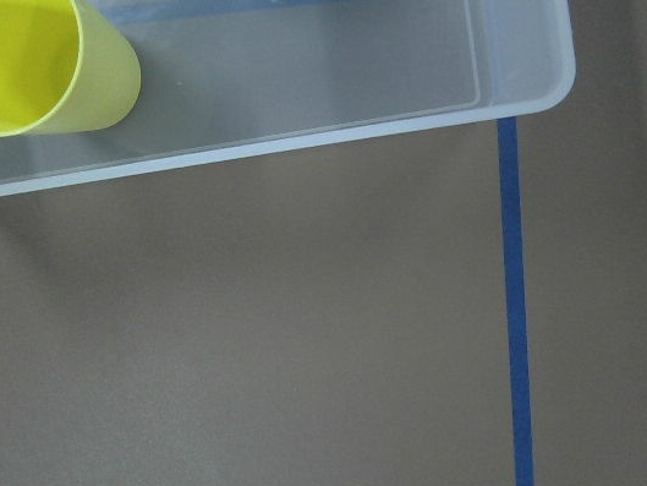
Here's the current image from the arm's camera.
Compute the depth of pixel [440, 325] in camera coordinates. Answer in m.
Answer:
The camera is 0.309 m from pixel [440, 325].
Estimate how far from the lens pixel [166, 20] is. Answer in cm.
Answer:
Approximately 30.8 cm.
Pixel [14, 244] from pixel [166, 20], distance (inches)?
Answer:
I'd say 6.1 in.
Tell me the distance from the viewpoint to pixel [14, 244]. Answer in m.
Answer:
0.331 m or so.
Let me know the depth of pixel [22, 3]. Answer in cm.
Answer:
Pixel [22, 3] sits about 27.3 cm away.
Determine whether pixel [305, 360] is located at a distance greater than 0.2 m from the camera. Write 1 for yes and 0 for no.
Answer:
1
